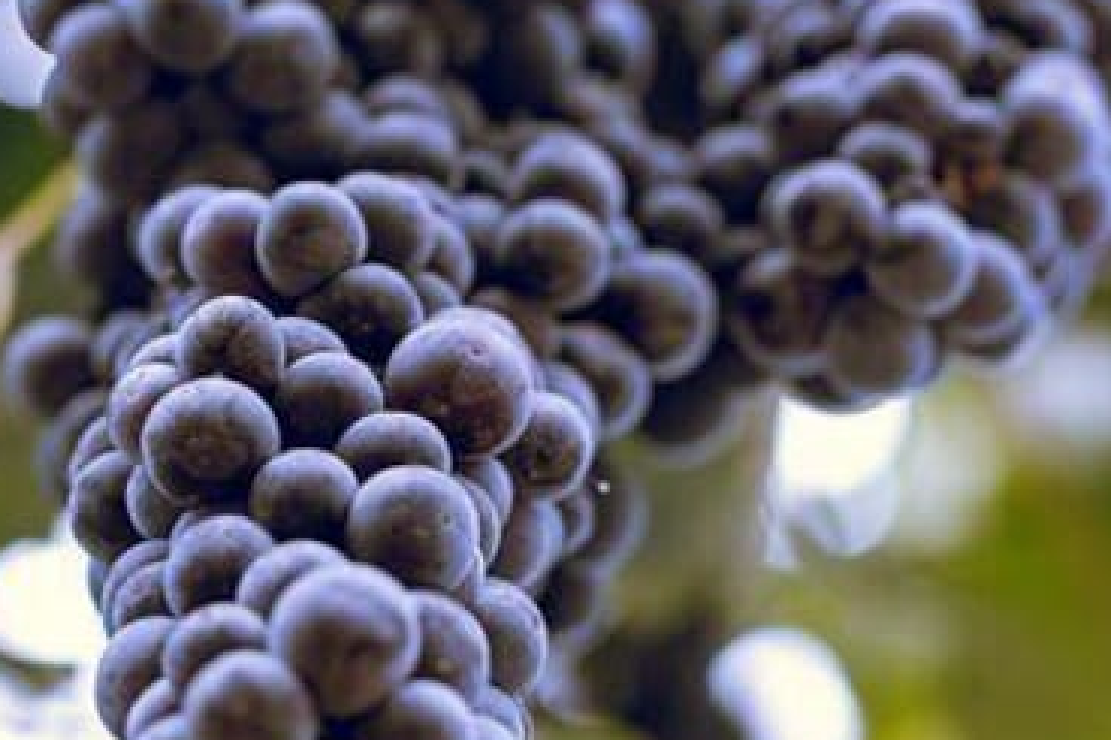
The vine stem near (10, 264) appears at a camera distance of 0.468 meters.
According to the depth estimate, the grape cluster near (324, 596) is 0.326 meters from the camera.
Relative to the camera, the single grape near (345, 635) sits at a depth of 0.324 meters.
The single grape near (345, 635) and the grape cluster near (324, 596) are 0.004 meters apart.
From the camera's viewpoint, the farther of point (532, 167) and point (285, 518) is point (532, 167).
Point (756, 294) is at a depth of 0.409 meters.
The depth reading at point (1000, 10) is 0.427 meters.
